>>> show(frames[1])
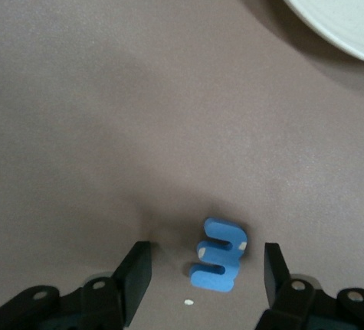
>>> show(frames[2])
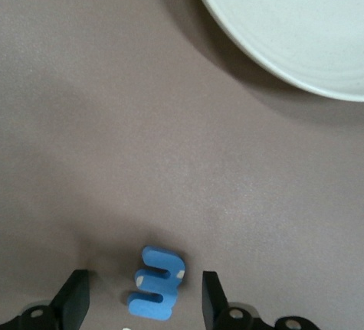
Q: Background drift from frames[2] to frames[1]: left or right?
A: right
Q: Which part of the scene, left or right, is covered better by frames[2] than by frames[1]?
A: right
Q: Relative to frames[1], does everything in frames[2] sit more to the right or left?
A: left
